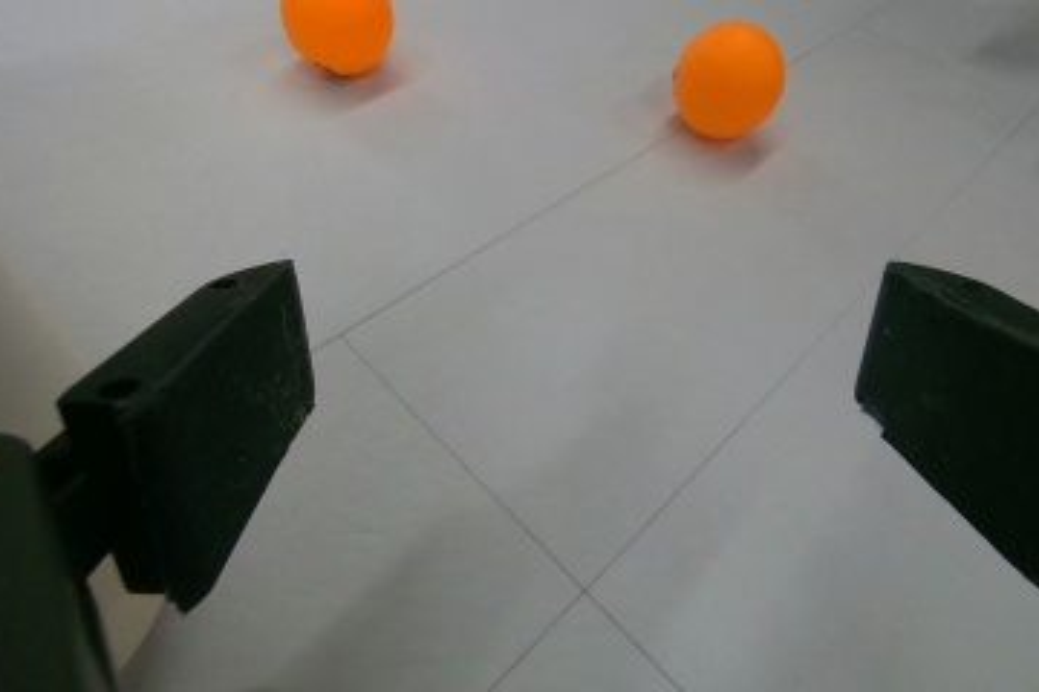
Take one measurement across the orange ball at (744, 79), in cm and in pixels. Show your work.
Actual span: about 3.7 cm
Edge pixels: (676, 79), (783, 79)
Apparent span = 783 - 676 = 107 px
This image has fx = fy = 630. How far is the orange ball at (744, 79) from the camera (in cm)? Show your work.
Distance = focal length * actual span / apparent span = 630 * 3.7 / 107 = 21.8 cm
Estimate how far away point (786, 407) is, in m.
0.169
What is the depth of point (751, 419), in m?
0.165
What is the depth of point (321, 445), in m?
0.148
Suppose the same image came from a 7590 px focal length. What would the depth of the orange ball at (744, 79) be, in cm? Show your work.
Distance = focal length * actual span / apparent span = 7590 * 3.7 / 107 = 262.5 cm
